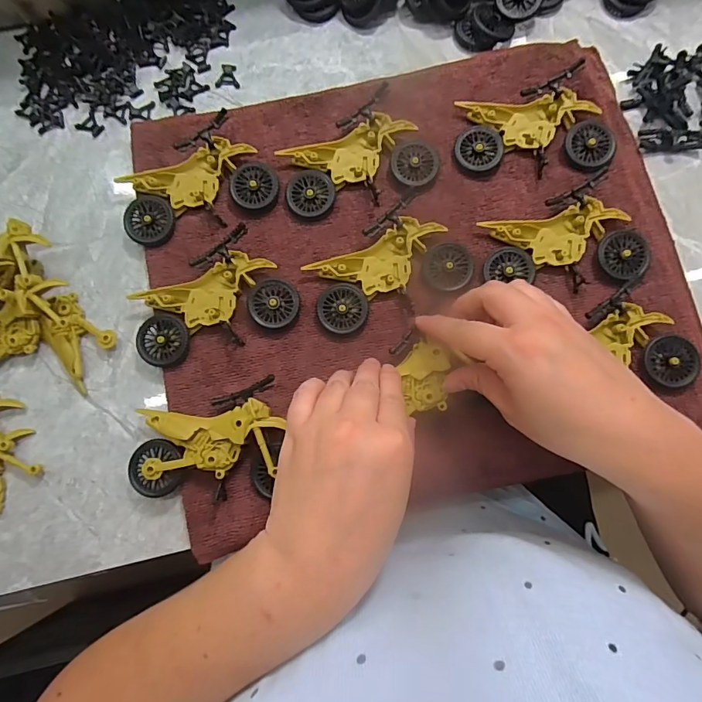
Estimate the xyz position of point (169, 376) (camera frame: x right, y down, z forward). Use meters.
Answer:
(-0.132, 0.018, 0.317)

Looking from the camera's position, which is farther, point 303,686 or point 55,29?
point 55,29

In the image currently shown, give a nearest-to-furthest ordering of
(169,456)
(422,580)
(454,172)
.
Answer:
(422,580), (169,456), (454,172)

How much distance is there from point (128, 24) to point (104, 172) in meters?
0.135

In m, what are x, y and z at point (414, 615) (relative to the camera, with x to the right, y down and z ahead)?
(0.033, 0.137, 0.226)

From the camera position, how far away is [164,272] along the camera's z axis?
1.091 ft

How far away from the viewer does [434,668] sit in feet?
0.662

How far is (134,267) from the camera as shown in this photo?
0.342 metres

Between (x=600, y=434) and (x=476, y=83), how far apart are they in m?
0.297

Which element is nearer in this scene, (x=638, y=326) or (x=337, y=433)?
(x=337, y=433)

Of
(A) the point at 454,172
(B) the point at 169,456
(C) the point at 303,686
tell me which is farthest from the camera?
(A) the point at 454,172

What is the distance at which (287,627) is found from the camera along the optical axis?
0.208 metres

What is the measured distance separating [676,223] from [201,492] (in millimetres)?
408

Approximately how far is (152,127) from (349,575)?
355 millimetres

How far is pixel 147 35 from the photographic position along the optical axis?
374 mm

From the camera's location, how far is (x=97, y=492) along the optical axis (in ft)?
1.022

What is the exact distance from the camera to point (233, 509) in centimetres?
29.9

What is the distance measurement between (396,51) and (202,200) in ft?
0.691

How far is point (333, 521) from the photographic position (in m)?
0.210

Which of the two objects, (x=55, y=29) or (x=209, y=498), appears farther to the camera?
(x=55, y=29)

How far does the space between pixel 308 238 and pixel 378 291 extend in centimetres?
6.9

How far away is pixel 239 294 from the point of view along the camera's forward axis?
0.324m

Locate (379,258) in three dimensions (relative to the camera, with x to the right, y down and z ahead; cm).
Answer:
(2.2, -6.9, 32.6)
